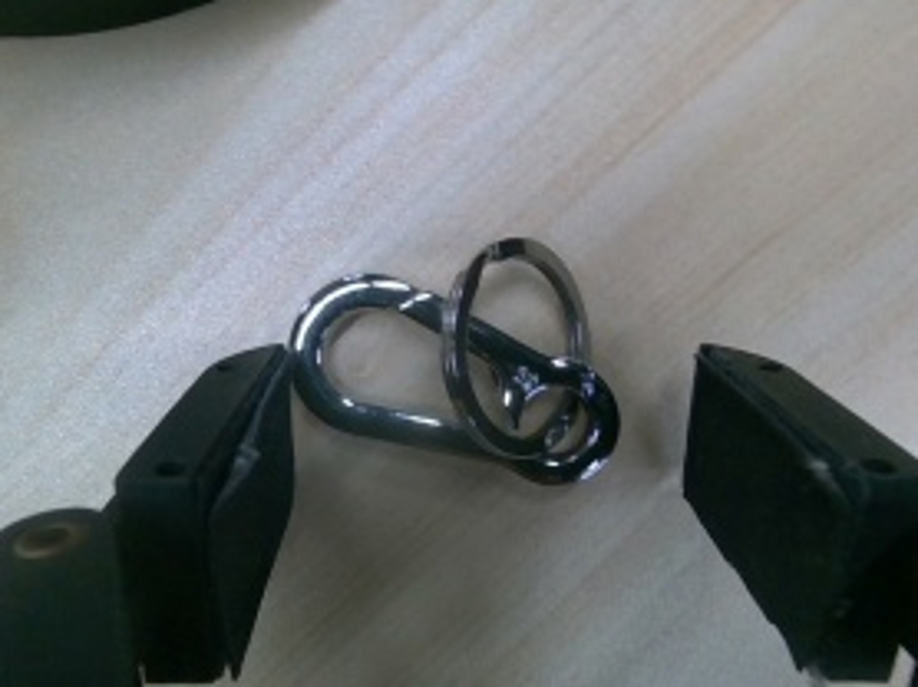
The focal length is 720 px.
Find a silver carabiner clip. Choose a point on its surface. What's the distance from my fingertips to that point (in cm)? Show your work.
Where the fingertips would meet: pixel (484, 398), depth ≈ 11.4 cm
Silver carabiner clip: pixel (556, 457), depth ≈ 10.9 cm
Ahead = object depth - fingertip depth = 10.9 - 11.4 = -0.5 cm
Right of the fingertips ≈ 1.1 cm
Down from the fingertips ≈ 0.9 cm
Straight-line distance = √(ahead² + right² + down²) = √((-0.5)² + 1.1² + 0.9²) = 1.5 cm
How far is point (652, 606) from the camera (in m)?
0.11
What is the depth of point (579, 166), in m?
0.11
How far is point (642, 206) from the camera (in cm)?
11.3
